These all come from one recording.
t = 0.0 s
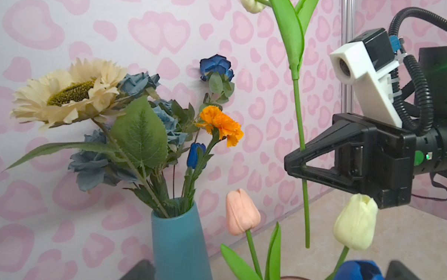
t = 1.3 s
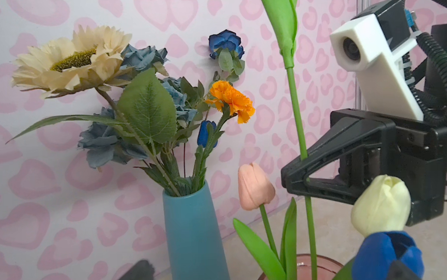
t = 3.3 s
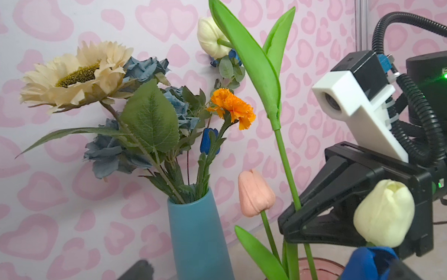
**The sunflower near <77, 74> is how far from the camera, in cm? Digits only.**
27.2

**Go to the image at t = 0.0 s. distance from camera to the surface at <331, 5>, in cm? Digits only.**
73.9

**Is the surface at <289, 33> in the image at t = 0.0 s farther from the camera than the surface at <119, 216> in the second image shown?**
no

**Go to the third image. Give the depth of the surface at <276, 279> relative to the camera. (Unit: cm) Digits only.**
22.8

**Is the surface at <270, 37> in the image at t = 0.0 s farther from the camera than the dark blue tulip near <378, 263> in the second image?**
yes

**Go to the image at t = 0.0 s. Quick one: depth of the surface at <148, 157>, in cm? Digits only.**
34.6

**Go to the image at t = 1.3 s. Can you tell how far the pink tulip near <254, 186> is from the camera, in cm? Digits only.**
22.9

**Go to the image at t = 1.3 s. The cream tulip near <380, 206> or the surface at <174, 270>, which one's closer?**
cream tulip near <380, 206>

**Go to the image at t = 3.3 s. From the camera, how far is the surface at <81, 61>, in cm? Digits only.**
28.8

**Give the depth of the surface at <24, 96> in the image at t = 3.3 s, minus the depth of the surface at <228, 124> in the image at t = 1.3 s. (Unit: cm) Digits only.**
-37.1

